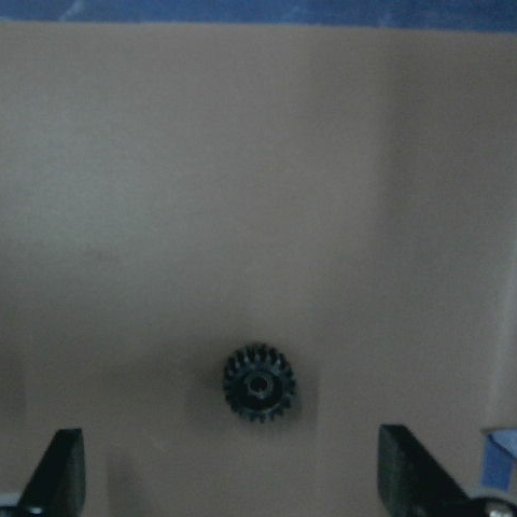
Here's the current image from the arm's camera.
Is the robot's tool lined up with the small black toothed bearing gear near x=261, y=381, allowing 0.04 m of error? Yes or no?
Yes
